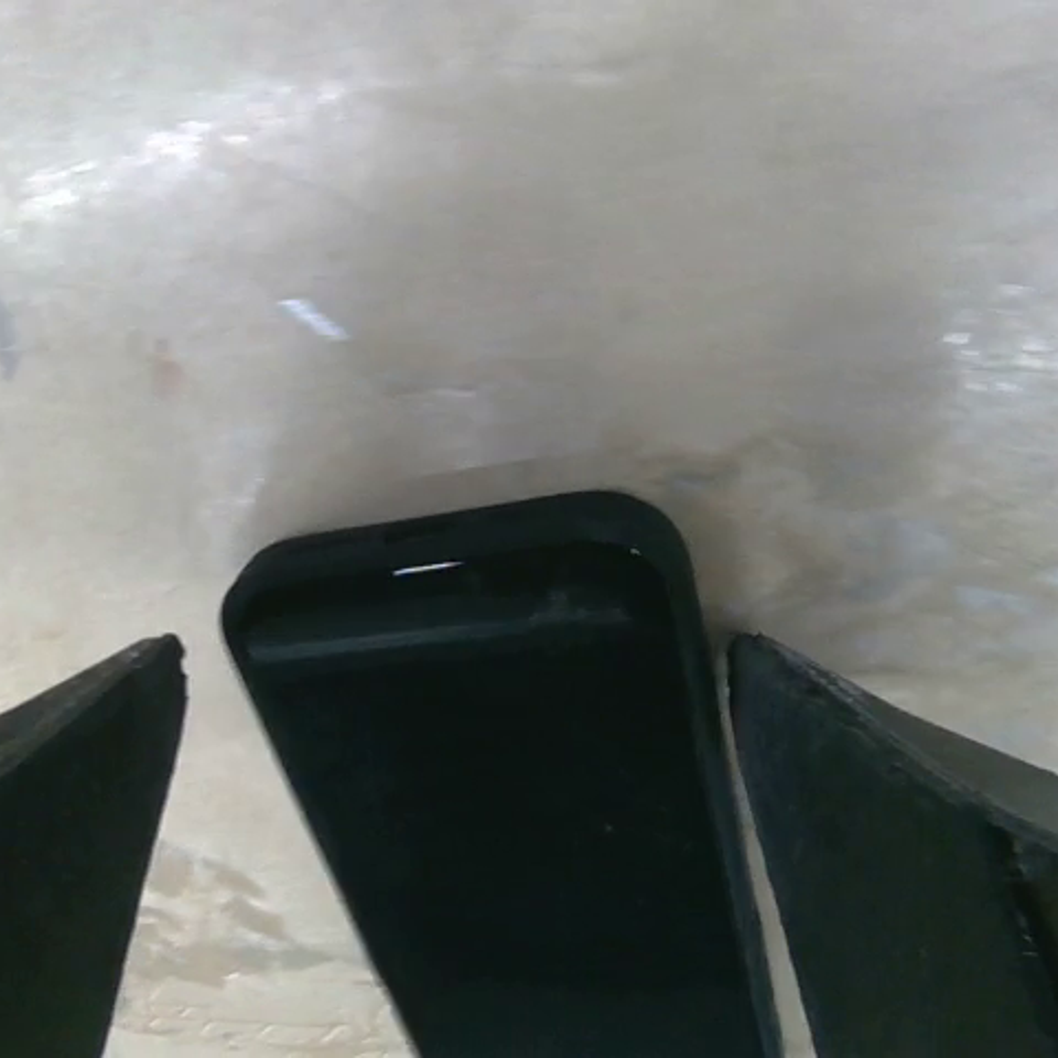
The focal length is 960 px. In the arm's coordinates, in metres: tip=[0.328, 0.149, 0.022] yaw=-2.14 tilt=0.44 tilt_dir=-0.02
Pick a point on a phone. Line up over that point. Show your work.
Phone: pixel (470, 649)
Spot straight below the gripper: (451, 700)
Gap right in the image ~ 0.003 m
Gap up in the image ~ 0.010 m
Image right, in the arm's axes = (cos(yaw), sin(yaw)) = (cos(-2.14), sin(-2.14)) = (-0.539, -0.842)
Image up, in the arm's axes = (-sin(yaw), cos(yaw)) = (0.842, -0.539)
Move = gap right * image right + gap up * image up = 0.003 * (-0.539, -0.842) + 0.010 * (0.842, -0.539) = (0.007, -0.008) m
New position = tip + move = (0.328, 0.149) + (0.007, -0.008) = (0.335, 0.141) m
Length of the move = sqrt(0.007**2 + (-0.008)**2) = 0.011 m
Lined up to begin with (within 0.02 m)? 0.011 < 0.02, so yes
